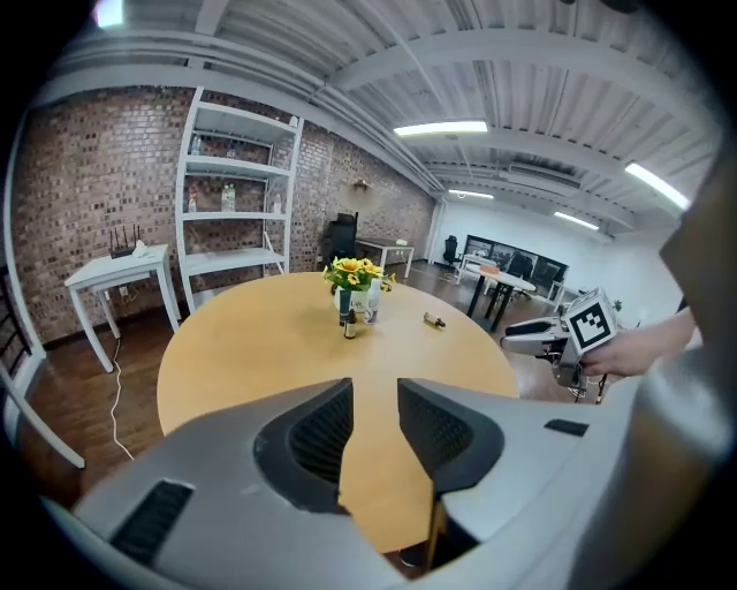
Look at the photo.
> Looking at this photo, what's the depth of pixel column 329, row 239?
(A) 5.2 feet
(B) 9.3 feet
(B) 9.3 feet
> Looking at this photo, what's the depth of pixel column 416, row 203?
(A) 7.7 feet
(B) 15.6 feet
(B) 15.6 feet
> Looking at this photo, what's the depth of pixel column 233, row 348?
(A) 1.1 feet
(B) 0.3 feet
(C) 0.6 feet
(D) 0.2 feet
(A) 1.1 feet
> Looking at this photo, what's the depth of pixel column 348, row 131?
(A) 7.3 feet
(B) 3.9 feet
(A) 7.3 feet
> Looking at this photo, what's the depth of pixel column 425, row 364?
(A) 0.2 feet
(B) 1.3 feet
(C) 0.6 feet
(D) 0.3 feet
(B) 1.3 feet
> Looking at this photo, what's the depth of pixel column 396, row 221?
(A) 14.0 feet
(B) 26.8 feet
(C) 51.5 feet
(A) 14.0 feet
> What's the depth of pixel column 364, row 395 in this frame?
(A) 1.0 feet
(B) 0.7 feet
(A) 1.0 feet
